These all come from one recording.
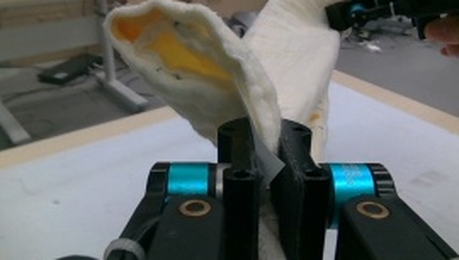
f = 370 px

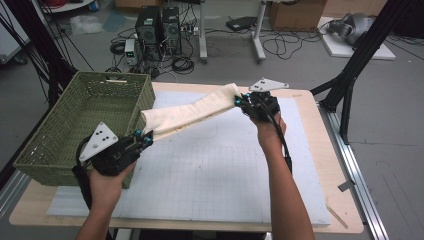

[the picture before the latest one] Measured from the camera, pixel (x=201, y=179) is eight centimetres away.
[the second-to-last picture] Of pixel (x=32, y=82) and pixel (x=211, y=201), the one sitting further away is pixel (x=32, y=82).
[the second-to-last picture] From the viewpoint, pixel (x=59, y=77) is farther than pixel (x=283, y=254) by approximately two hundred nine centimetres.
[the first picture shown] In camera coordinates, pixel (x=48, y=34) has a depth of one hundred seventy-nine centimetres.
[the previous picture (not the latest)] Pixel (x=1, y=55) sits one hundred sixty-eight centimetres from the camera.
